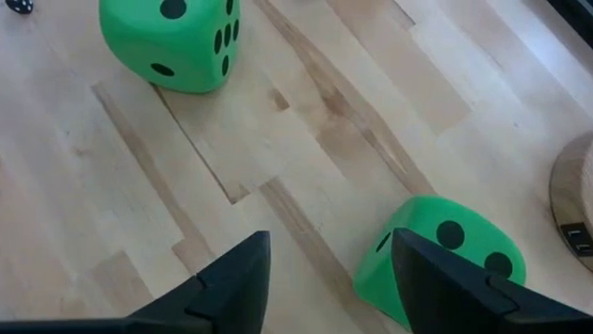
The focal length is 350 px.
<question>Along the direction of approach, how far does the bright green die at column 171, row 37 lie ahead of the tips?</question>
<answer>15.0 centimetres</answer>
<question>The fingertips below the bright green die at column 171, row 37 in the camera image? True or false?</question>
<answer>true</answer>
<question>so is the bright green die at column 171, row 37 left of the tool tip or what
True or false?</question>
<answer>true</answer>
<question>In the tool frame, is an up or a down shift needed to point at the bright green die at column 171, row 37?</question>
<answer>up</answer>
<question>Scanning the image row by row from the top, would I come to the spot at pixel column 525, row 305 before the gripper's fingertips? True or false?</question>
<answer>false</answer>
